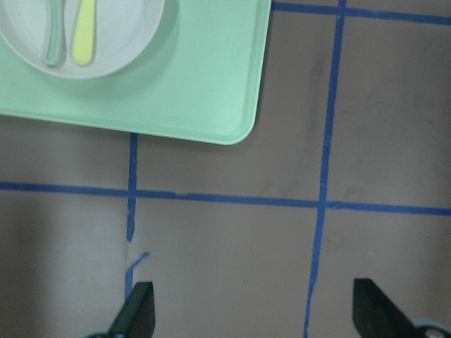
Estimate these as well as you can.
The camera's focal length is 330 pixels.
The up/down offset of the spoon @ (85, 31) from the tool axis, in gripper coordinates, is 197 millimeters up.
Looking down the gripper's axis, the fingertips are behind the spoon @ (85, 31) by 244 millimeters.
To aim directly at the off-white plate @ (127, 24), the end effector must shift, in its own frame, up.
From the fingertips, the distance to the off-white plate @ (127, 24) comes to 349 millimeters.
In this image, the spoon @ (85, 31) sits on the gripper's left.
